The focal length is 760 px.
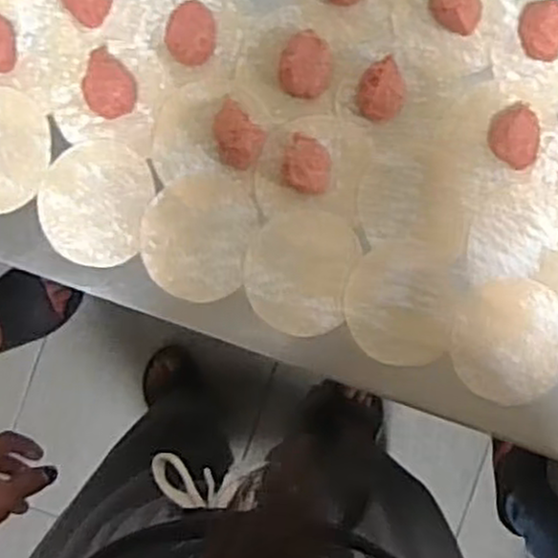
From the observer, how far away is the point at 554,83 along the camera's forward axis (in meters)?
0.519

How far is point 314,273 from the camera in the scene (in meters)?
0.522

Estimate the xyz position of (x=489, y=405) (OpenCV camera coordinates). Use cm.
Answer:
(14.5, 8.7, 51.5)

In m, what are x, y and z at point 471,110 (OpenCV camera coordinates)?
(0.132, -0.115, 0.522)

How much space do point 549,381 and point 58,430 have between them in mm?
990

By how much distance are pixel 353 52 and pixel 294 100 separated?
0.052m

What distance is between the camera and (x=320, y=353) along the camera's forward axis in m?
0.518

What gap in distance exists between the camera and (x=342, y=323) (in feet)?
1.700

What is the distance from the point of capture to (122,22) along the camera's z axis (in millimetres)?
535

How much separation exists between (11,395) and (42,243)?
34.52 inches

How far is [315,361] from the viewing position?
20.46 inches

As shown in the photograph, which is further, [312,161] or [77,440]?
[77,440]

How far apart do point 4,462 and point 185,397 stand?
70.4cm

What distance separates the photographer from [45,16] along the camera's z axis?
0.535 metres

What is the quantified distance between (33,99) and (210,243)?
157mm

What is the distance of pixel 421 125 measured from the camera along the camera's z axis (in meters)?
0.525

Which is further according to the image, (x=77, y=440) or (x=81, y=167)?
(x=77, y=440)

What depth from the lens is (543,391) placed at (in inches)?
20.23

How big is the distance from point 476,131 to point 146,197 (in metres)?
0.231

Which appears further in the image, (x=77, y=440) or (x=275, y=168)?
(x=77, y=440)

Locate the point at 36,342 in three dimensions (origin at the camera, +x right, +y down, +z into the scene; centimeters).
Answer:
(-41.7, 10.9, 132.0)
